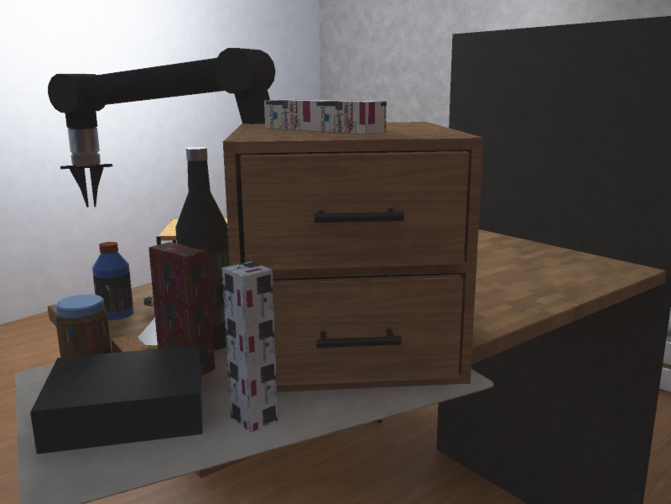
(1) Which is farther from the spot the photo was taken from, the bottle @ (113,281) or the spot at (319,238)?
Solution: The bottle @ (113,281)
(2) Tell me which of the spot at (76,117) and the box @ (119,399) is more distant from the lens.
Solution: The spot at (76,117)
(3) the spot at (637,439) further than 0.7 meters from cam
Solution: Yes
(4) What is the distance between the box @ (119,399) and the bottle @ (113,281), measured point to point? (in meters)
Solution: Approx. 0.405 meters
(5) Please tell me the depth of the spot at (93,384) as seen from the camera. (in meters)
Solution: Approx. 0.732 meters
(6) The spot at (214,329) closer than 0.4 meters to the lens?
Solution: No
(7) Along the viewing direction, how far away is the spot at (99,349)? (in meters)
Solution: Approx. 0.853 meters
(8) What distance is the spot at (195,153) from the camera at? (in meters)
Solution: Approx. 0.889 meters
